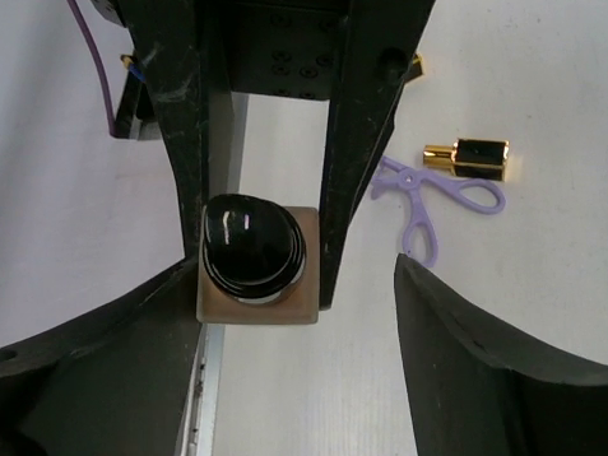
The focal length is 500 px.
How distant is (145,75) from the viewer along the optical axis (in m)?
0.13

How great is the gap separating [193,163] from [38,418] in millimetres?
89

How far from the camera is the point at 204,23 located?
5.15 inches

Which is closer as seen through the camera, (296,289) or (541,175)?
(296,289)

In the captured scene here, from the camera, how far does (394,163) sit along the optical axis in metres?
0.38

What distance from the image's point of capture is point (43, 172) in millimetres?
540

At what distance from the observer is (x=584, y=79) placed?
373 millimetres

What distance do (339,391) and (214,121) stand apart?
0.26 metres

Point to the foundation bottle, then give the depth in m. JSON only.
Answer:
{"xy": [251, 251], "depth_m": 0.101}

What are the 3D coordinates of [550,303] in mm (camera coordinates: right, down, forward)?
(163, 50, 326)

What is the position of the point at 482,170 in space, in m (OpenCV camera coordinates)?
(0.130, -0.042, 0.357)

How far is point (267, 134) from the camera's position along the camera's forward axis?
0.46m

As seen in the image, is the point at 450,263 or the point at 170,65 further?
the point at 450,263

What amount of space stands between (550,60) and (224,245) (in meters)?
0.39

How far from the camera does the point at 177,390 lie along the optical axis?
0.412 feet

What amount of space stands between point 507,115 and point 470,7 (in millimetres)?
121

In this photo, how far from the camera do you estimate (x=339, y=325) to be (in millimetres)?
369

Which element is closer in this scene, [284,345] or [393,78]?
[393,78]
